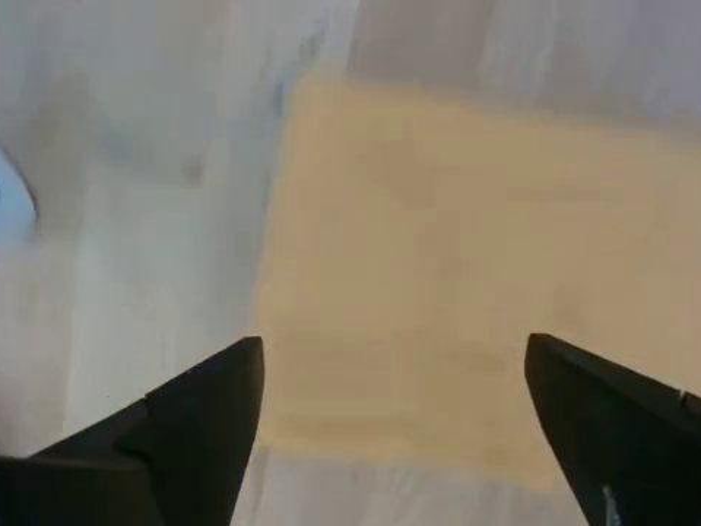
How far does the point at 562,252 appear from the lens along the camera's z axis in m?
0.18

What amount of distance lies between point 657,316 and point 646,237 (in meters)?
0.03

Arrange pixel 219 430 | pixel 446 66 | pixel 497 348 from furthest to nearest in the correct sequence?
pixel 497 348 → pixel 446 66 → pixel 219 430

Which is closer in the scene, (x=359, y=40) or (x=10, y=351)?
(x=359, y=40)

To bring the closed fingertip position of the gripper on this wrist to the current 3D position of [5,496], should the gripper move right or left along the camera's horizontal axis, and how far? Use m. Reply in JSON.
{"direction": "left", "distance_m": 0.037}

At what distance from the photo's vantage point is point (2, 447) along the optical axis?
221 millimetres

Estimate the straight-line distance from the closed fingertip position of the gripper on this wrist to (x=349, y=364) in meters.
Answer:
0.09

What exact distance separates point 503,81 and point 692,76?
6.7 cm

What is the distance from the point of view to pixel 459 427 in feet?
0.67

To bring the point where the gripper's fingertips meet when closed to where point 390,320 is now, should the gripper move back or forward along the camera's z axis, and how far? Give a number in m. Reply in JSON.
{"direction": "forward", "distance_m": 0.086}

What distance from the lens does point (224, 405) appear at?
0.08m

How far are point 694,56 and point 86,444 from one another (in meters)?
0.21

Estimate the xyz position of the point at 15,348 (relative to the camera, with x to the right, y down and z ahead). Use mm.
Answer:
(-151, 39, 210)

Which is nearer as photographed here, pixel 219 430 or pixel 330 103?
pixel 219 430

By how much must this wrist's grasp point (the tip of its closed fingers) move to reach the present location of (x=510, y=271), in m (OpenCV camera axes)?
(0.054, -0.017, 0.078)

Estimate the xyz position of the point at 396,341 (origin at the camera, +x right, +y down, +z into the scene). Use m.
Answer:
(0.019, 0.033, 0.197)

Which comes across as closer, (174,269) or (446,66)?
(446,66)

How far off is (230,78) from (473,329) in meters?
0.14

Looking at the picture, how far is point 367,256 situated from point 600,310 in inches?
3.77

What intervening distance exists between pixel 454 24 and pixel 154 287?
15.7 centimetres

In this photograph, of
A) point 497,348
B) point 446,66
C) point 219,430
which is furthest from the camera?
point 497,348

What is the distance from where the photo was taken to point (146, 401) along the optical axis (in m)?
0.07

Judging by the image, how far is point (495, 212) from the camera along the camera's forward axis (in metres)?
0.18

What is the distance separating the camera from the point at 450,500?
210mm

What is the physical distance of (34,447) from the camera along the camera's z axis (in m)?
0.22

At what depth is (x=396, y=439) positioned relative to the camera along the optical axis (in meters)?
0.21

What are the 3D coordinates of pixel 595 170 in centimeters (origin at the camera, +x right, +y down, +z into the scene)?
(9.2, -3.5, 17.8)
